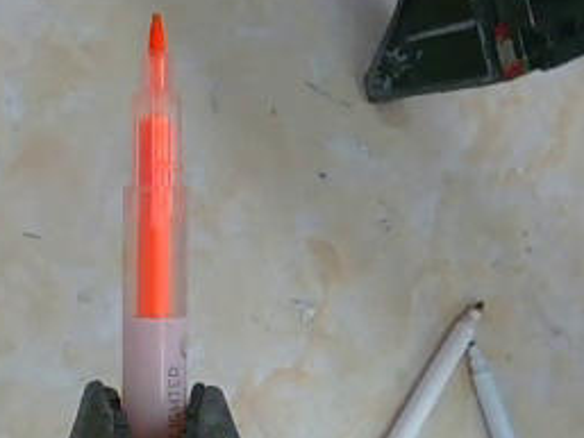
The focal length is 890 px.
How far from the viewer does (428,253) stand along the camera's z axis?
412mm

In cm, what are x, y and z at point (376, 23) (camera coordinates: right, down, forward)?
(3.8, -9.1, 43.6)

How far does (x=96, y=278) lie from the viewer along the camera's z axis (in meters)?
0.342

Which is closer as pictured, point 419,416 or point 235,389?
point 235,389

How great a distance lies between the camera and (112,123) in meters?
0.363

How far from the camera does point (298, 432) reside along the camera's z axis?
360mm

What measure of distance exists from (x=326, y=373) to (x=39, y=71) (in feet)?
0.562

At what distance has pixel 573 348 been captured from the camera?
0.432 metres

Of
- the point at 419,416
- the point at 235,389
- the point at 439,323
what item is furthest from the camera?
the point at 439,323

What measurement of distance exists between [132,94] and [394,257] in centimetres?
13.5

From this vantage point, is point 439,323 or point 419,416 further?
point 439,323

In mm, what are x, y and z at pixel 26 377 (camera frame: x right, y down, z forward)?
(-99, 59, 319)

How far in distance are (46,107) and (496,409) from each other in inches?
9.07

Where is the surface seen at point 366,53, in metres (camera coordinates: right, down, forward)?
(0.033, -0.076, 0.429)

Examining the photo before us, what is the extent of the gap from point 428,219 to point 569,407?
0.108m

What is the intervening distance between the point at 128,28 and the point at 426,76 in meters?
0.127

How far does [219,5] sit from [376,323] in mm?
156

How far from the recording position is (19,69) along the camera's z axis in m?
0.353

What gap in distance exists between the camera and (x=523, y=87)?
0.464 m

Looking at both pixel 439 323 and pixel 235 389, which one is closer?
pixel 235 389

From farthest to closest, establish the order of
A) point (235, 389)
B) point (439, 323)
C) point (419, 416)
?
point (439, 323)
point (419, 416)
point (235, 389)

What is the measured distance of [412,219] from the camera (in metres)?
0.414

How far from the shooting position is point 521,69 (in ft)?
1.116
